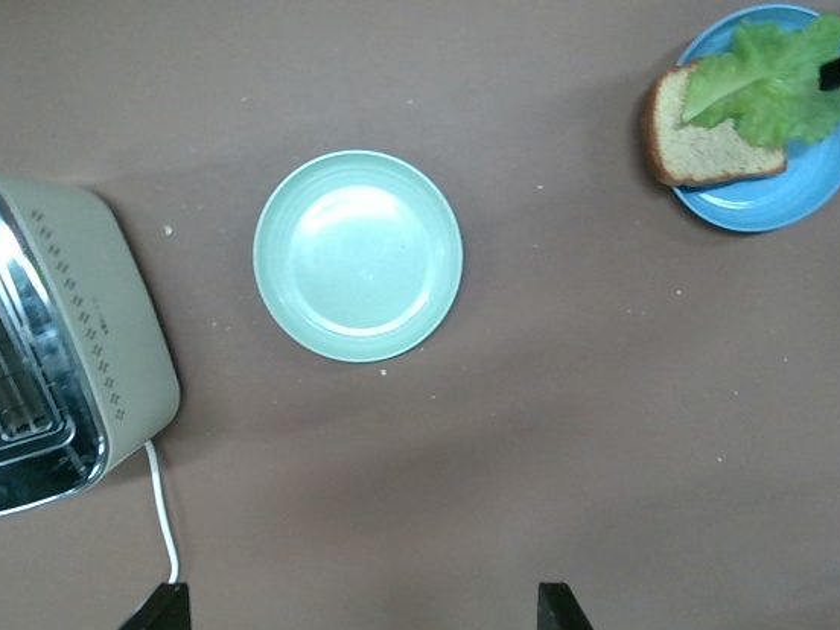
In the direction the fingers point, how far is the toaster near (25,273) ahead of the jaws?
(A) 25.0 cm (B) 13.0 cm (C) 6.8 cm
(A)
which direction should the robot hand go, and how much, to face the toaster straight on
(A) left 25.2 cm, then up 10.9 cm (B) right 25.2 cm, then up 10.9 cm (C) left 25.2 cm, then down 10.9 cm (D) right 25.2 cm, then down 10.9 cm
(A)
